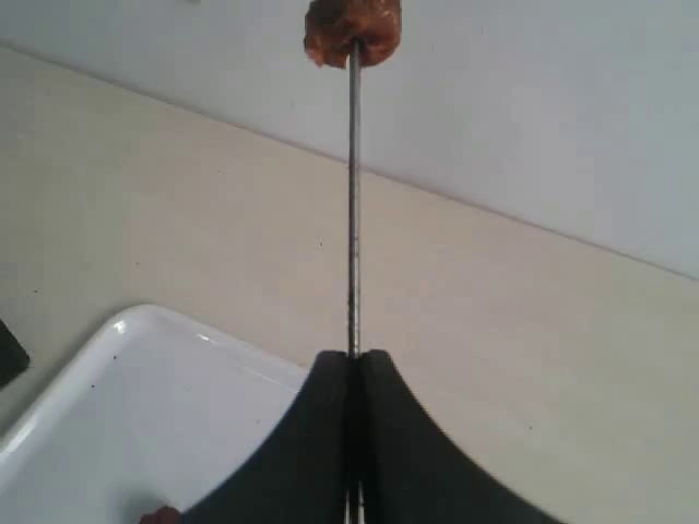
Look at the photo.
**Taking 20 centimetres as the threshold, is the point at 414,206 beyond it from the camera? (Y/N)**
Y

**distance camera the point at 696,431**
31.8 centimetres

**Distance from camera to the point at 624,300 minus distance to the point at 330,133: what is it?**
-9.4 centimetres

